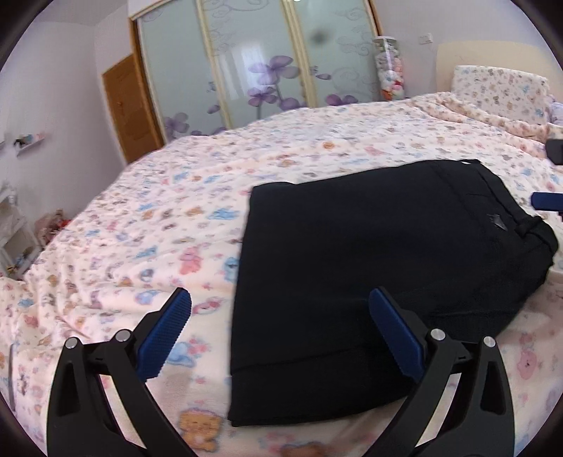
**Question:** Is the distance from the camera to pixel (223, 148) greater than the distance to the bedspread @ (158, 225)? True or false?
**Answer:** True

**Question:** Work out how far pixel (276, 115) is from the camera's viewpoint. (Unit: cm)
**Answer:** 111.9 centimetres

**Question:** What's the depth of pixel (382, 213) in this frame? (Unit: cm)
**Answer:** 18.2 centimetres

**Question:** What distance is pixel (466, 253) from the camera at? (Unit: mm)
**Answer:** 126 millimetres

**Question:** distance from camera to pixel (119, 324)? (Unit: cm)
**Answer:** 15.8 centimetres

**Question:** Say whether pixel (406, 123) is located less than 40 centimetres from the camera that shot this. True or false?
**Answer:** False

